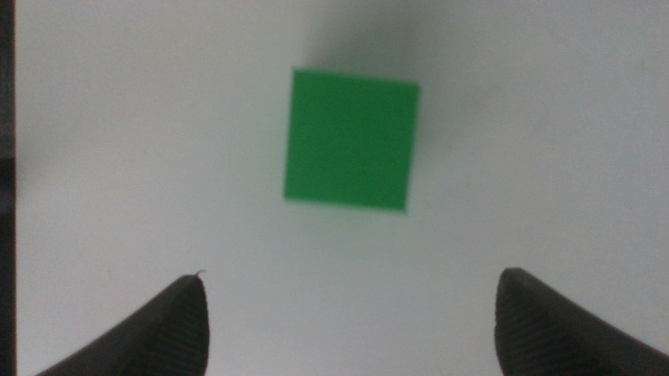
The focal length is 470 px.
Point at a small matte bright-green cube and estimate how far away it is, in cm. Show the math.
Position in the image: (351, 111)
Edge pixels: (342, 203), (356, 77)
Size in the image = sqrt((356 - 342)^2 + (203 - 77)^2) = 127 px
Physical size ≈ 4.8 cm
Depth = focal length * physical size / size in the image = 470 * 4.8 / 127 = 17.8 cm
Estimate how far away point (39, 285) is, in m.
0.233
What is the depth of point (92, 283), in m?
0.235
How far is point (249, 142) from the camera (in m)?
0.229
